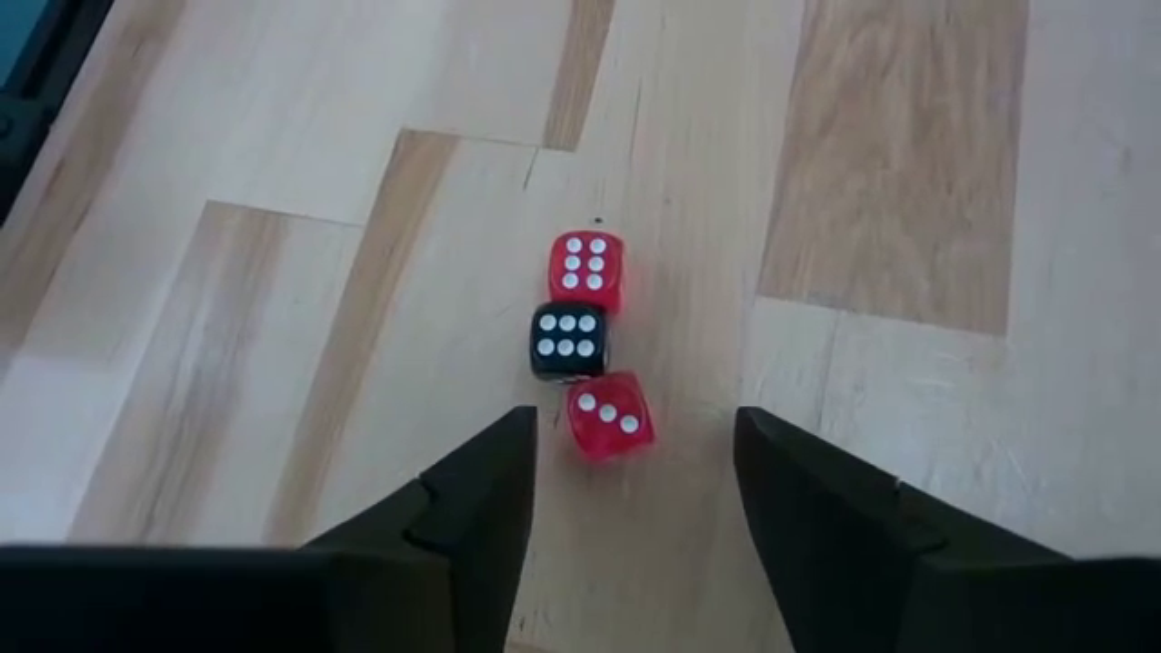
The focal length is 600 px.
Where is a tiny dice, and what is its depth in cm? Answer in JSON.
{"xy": [570, 325], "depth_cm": 10.9}
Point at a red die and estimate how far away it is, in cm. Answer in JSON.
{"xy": [610, 423], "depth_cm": 10.5}
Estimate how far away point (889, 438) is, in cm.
10.8
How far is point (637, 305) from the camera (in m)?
0.122
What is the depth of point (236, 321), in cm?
13.4
